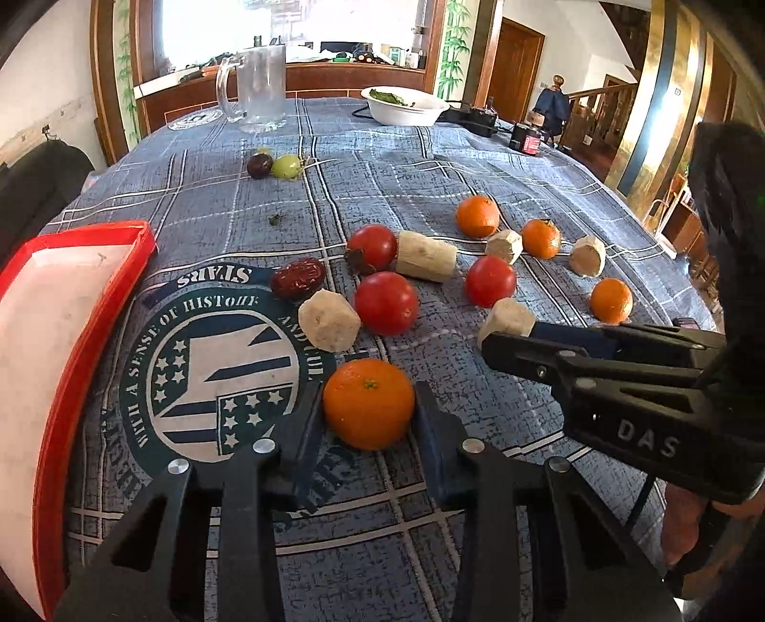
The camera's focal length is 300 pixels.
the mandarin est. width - 3.4 cm.
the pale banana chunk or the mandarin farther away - The pale banana chunk.
